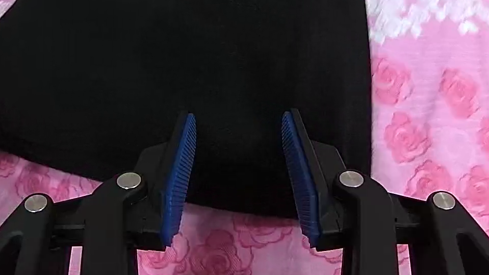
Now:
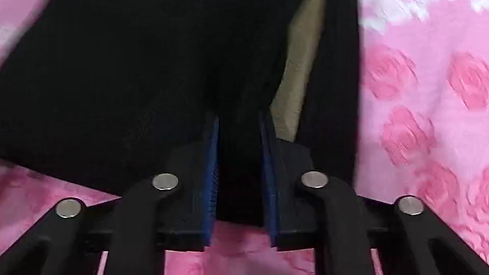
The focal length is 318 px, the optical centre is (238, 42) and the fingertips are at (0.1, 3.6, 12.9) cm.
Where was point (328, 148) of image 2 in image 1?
[345, 146]
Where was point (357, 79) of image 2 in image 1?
[370, 87]
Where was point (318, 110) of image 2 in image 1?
[334, 112]
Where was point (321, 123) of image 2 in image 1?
[337, 124]
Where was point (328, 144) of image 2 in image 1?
[345, 143]
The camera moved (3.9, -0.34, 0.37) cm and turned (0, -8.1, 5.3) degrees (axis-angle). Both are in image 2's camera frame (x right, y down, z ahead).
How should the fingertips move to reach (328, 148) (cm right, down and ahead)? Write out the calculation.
In image 1: (345, 146)
Lens distortion: large, but it has little effect on this depth
Corrected for the turn = (345, 146) rotated by (0, 8.1, -5.3) degrees = (408, 139)
Disparity in x = 408 - 328 = 80 px
Pixels from centre = 408 - 238 = 170 px
Depth = (focal length * move right - pixels from centre * move ahead) / disparity = (318 * 3.9 - 170 * 0.37) / 80 = (1240.2 - 62.9) / 80 = 1177.3 / 80 = 14.7 cm
Right of the camera: about 4.5 cm
Down from the camera: about 5.3 cm
Offset = (right, down, depth) - fingertips = (4.5, 5.3, 14.7) - (0.1, 3.6, 12.9) = (4.4, 1.7, 1.8) cm
If I closed now, would that point be between the fingertips? no
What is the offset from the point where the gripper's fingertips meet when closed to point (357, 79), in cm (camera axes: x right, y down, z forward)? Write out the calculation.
In image 1: (370, 87)
Lens distortion: small
Corrected for the turn = (370, 87) rotated by (0, 8.1, -5.3) degrees = (430, 75)
Disparity in x = 430 - 357 = 73 px
Pixels from centre = 430 - 238 = 192 px
Depth = (focal length * move right - pixels from centre * move ahead) / disparity = (318 * 3.9 - 192 * 0.37) / 73 = (1240.2 - 71.04) / 73 = 1169.16 / 73 = 16.0 cm
Right of the camera: about 6.4 cm
Down from the camera: about 2.0 cm
Offset = (right, down, depth) - fingertips = (6.4, 2.0, 16.0) - (0.1, 3.6, 12.9) = (6.3, -1.6, 3.1) cm
If I closed now, would that point be between the fingertips? no
